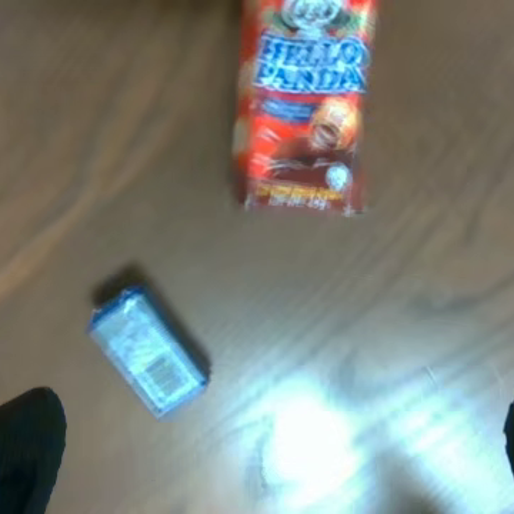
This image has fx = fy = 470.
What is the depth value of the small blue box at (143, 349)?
11.2 in
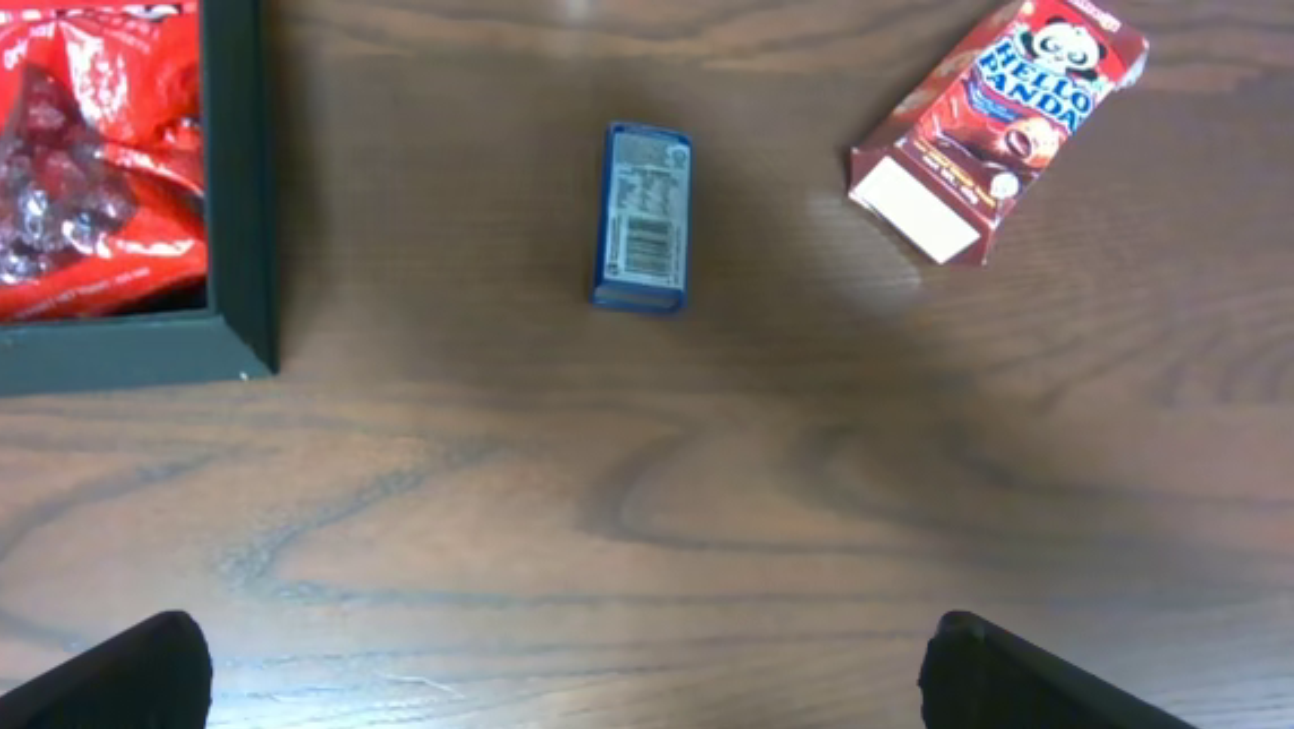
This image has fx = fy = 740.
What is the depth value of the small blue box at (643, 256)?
12.1 in
